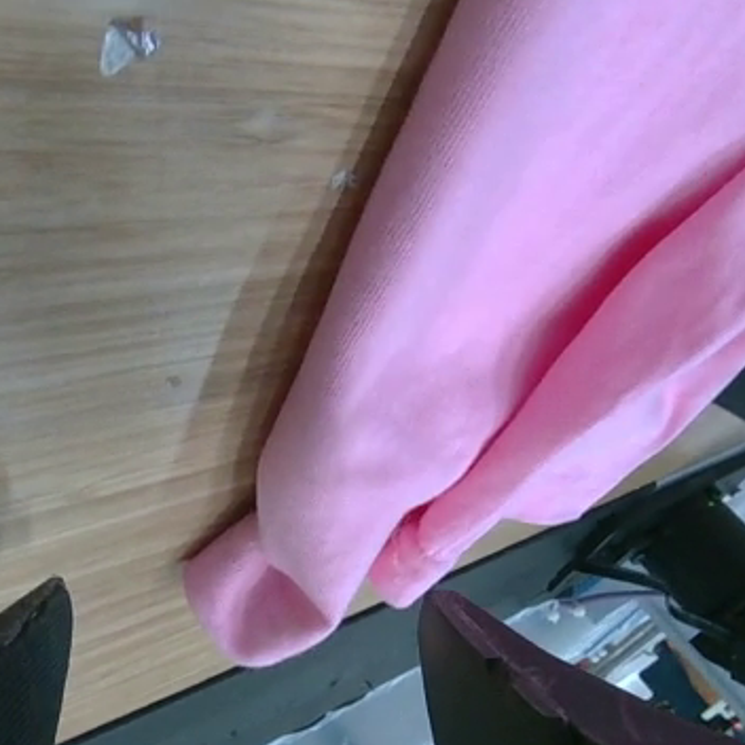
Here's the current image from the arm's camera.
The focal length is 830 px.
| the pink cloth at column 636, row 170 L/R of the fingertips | right |
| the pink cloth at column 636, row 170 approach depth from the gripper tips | 68 millimeters |
